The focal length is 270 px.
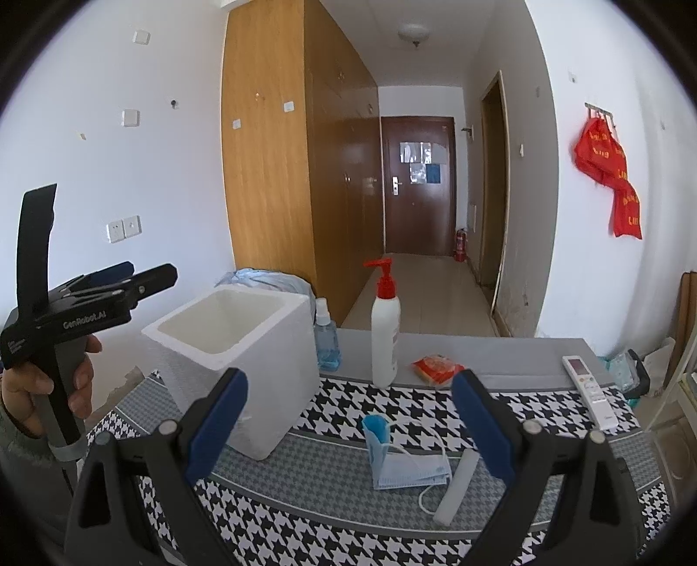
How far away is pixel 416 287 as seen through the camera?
270.1cm

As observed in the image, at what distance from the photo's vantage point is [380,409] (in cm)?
36.4

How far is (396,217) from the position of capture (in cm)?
366.5

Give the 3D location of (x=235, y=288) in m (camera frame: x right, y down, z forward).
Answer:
(-0.181, -0.012, 0.399)

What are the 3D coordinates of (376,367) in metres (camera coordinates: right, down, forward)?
(0.042, 0.107, 0.393)

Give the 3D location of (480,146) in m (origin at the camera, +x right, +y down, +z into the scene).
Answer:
(1.411, -1.611, 2.273)

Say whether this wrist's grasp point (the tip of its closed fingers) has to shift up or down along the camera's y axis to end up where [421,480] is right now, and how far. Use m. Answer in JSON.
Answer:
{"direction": "down", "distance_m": 0.168}

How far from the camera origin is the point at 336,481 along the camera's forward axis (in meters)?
0.258

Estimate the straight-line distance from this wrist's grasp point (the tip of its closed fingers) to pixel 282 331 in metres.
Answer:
0.189

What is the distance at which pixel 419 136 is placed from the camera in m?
3.105

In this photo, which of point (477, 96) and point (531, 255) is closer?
point (531, 255)

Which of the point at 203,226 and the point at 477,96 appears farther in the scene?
the point at 477,96

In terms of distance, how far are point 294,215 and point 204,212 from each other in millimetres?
538

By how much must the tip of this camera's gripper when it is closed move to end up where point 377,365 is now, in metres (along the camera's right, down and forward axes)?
(0.041, 0.066, 0.263)

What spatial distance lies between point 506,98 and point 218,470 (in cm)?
234.6

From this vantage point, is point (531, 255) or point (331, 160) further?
point (331, 160)

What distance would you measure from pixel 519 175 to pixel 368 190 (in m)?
1.657

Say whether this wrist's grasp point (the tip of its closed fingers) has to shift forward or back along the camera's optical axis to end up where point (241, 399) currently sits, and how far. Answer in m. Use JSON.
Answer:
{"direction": "back", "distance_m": 0.029}

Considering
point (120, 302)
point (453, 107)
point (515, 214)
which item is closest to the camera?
point (120, 302)

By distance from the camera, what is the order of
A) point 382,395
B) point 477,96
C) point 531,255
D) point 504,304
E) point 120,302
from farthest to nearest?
point 477,96, point 504,304, point 531,255, point 382,395, point 120,302

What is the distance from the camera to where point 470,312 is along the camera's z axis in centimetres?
213.5

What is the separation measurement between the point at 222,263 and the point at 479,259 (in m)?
2.469

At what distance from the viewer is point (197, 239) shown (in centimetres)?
129.8

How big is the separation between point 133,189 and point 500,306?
2464mm

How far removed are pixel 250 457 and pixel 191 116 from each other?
1.603m

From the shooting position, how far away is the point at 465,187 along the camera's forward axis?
10.589 feet

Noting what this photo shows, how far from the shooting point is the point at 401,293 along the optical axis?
256.9 centimetres
